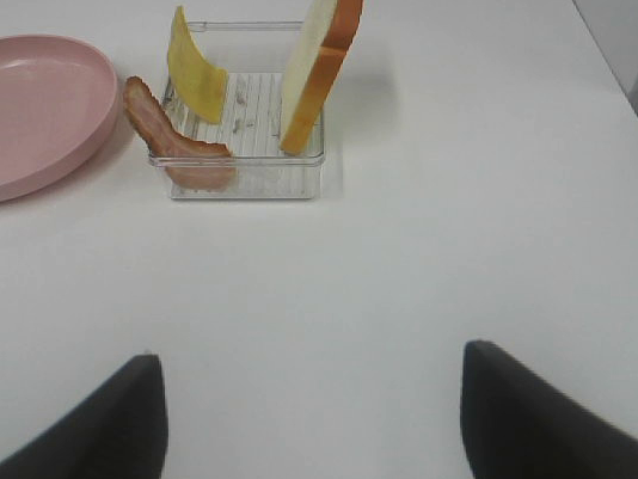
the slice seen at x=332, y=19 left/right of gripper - right
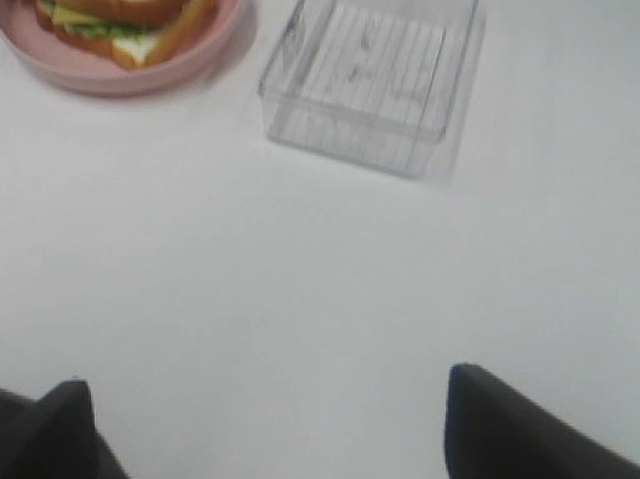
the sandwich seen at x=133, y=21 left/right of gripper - left
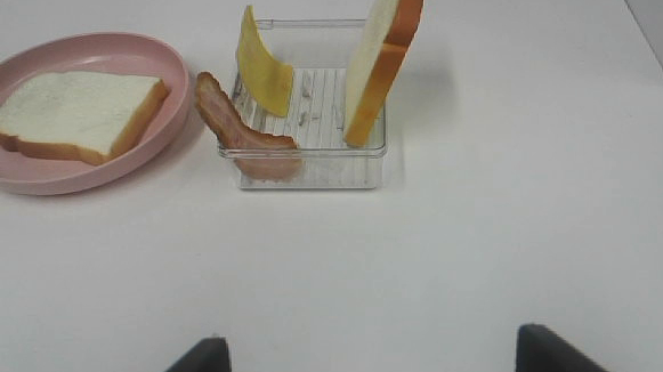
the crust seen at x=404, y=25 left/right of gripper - right
